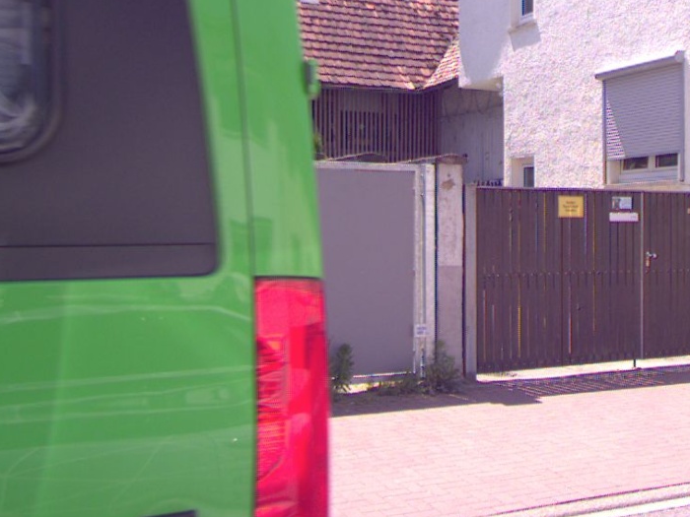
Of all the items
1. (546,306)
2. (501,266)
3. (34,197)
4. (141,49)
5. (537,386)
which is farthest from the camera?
(546,306)

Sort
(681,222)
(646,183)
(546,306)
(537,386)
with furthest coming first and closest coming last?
(646,183)
(681,222)
(546,306)
(537,386)

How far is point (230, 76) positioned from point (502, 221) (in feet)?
2.12

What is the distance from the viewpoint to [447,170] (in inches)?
83.5

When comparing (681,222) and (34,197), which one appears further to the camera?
(681,222)

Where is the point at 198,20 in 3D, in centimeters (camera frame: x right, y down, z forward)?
(-29, -47, 205)

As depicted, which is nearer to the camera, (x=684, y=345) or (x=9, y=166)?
(x=9, y=166)

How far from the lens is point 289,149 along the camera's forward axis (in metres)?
1.99

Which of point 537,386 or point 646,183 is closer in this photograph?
point 537,386

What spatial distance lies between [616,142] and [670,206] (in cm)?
253

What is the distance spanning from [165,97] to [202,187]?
0.21 meters

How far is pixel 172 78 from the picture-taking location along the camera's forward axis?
2020mm

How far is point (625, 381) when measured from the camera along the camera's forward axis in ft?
28.2

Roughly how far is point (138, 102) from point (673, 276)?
8.89 meters

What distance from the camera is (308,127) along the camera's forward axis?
2.04m

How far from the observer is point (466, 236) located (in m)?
2.13

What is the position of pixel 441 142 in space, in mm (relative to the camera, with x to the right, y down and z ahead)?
(214, -245, 2115)

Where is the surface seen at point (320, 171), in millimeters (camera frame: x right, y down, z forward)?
(-43, -170, 2006)

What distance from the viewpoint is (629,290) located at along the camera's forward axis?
974cm

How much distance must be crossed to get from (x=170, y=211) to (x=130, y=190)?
81mm

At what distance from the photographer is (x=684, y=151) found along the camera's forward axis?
36.2ft

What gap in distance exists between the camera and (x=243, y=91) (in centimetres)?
205

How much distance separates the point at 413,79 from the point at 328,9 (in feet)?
0.75
